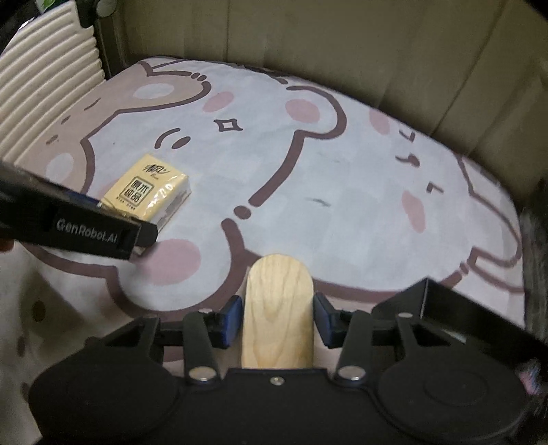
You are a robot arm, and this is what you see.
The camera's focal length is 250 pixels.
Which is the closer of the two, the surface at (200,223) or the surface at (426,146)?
the surface at (200,223)
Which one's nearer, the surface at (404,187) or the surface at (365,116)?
the surface at (404,187)
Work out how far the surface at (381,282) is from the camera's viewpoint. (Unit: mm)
~209 mm
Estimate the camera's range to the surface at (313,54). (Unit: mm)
~282 mm
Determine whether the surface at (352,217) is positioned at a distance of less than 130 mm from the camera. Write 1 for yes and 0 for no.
0
